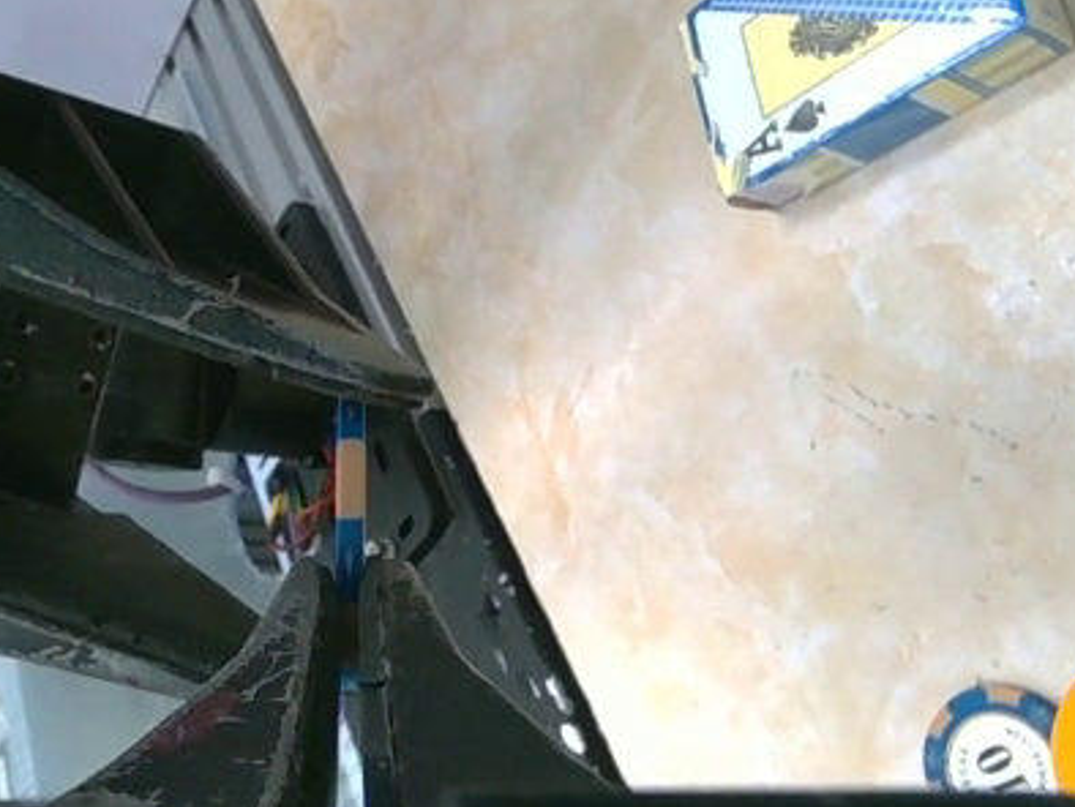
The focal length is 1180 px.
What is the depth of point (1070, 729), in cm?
25.9
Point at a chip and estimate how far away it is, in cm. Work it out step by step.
Pixel: (983, 745)
Edge pixels: (929, 737), (1049, 737)
Apparent span = 1049 - 929 = 120 px
True span ~ 2.7 cm
Depth = focal length * true span / apparent span = 1180 * 2.7 / 120 = 26.6 cm
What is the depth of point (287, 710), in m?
0.093
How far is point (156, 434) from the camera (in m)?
0.441
